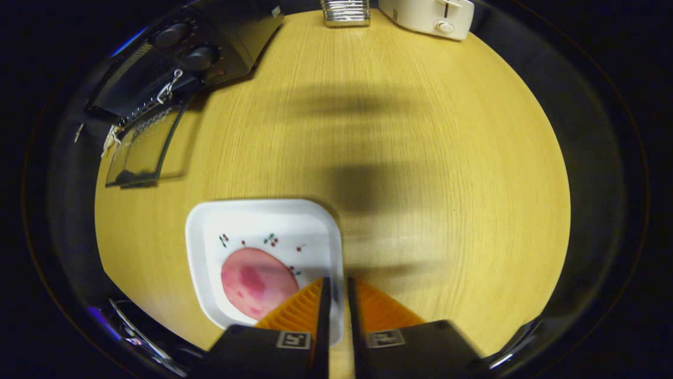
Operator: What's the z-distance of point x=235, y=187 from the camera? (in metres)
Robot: 0.191 m
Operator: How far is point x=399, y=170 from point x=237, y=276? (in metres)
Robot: 0.200 m
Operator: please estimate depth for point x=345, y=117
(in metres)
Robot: 0.189 m
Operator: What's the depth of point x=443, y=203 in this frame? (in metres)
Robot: 0.166 m
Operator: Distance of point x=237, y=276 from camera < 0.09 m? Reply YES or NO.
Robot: NO
